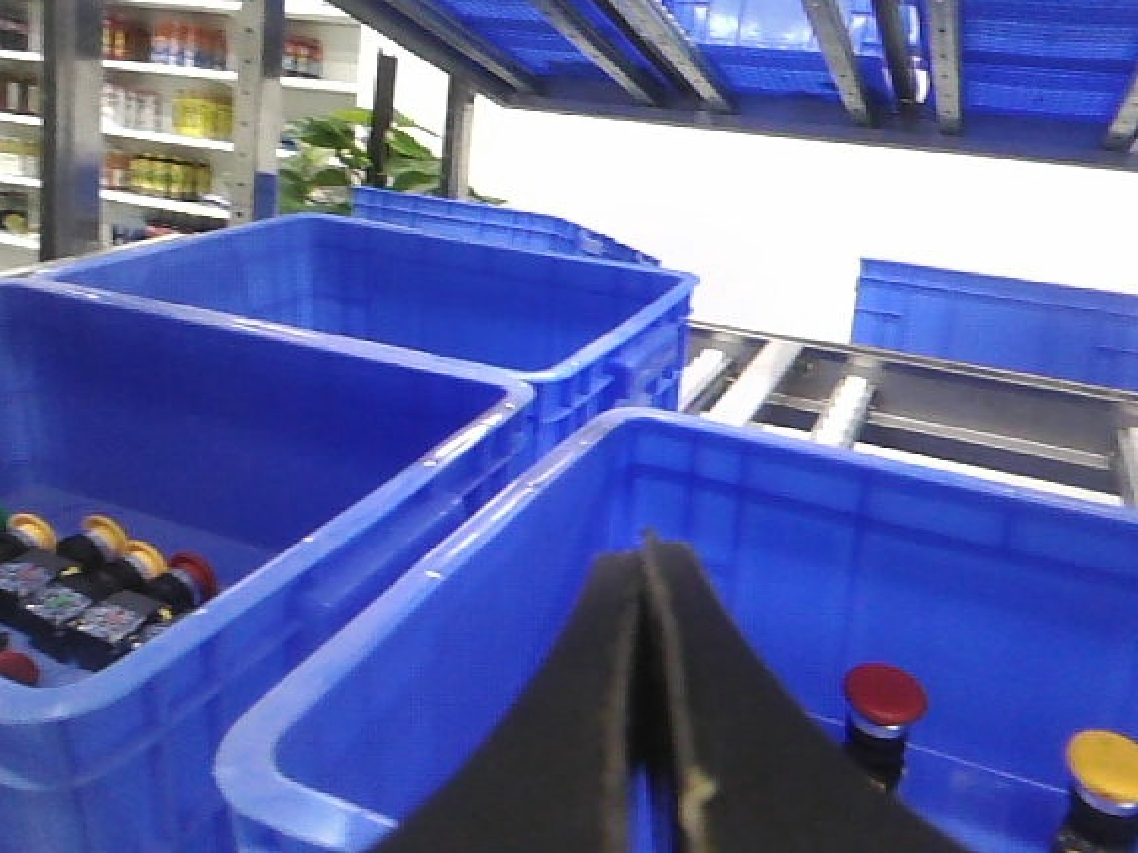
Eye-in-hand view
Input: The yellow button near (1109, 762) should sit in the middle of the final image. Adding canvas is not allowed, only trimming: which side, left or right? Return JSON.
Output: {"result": "left"}
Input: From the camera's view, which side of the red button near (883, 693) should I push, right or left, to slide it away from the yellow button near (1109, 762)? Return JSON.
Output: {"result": "right"}
